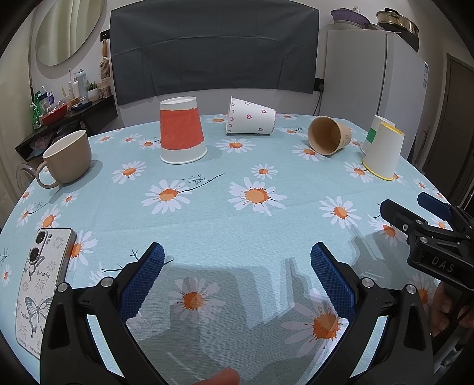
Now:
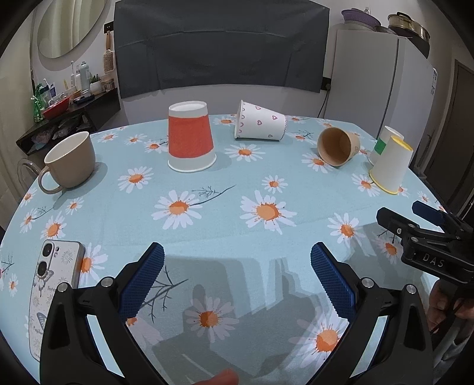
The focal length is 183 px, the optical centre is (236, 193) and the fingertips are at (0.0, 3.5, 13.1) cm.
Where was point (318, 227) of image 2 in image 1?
[309, 209]
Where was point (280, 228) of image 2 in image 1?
[269, 210]
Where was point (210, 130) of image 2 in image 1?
[200, 122]
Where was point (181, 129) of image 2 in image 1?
[172, 122]
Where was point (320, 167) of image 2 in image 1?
[311, 156]
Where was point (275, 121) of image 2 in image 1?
[265, 114]
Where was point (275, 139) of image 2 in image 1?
[266, 132]
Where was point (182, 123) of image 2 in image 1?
[173, 116]
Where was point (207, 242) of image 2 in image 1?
[194, 224]
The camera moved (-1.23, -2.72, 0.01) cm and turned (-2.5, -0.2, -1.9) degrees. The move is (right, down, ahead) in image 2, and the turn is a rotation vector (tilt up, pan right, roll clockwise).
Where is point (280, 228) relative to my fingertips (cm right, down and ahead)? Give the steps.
In image 1: (269, 210)
Lens distortion: too large to triangulate
Depth by eye ≈ 19.3 cm
Right of the camera ≈ 4.8 cm
Down from the camera ≈ 3.9 cm
Offset = (right, down, depth) - fingertips = (4.8, 3.9, 19.3) - (0.0, 3.5, 13.1) = (4.8, 0.4, 6.2) cm
Between the fingers? no
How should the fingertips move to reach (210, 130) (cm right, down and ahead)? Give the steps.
In image 1: (200, 122)
Lens distortion: too large to triangulate
Depth by eye ≈ 25.3 cm
Right of the camera ≈ -3.8 cm
Down from the camera ≈ -9.2 cm
Offset = (right, down, depth) - fingertips = (-3.8, -9.2, 25.3) - (0.0, 3.5, 13.1) = (-3.8, -12.7, 12.2) cm
Between the fingers? no
